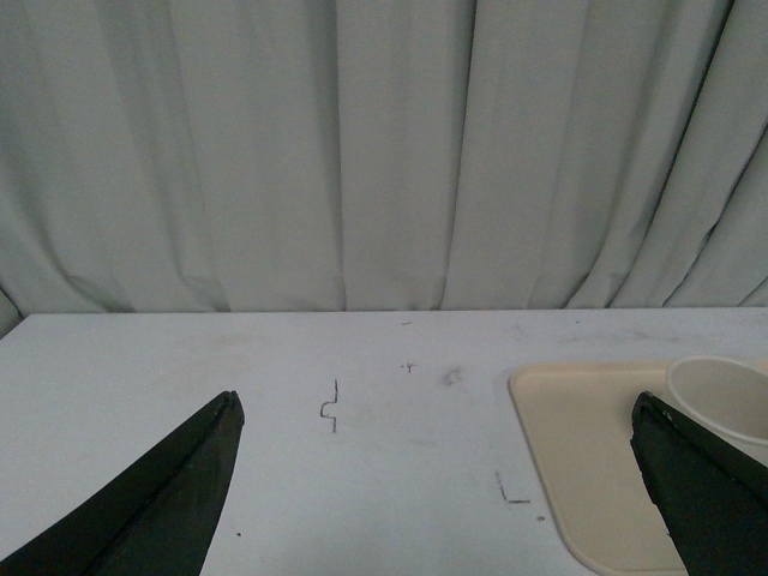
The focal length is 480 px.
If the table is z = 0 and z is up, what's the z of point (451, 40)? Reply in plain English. Point (451, 40) is 12.1 inches above the table.
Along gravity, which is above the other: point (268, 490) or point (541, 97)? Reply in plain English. The one that's higher is point (541, 97).
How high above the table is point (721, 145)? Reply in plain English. Relative to the table, the height of point (721, 145) is 8.6 inches.
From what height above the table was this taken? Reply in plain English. The lens's height over the table is 12.7 inches.
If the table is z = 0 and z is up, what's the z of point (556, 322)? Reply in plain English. Measured up from the table, point (556, 322) is at 0.0 inches.
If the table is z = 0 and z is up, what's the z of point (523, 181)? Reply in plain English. Relative to the table, the height of point (523, 181) is 7.1 inches.
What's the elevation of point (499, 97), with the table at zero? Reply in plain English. Measured up from the table, point (499, 97) is at 10.3 inches.
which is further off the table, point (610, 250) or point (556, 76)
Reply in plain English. Of point (610, 250) and point (556, 76), point (556, 76) is higher.
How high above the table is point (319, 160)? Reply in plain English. Point (319, 160) is 7.9 inches above the table.
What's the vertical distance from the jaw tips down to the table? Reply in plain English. To bring its tips level with the table, the hand must descend 10.0 inches.
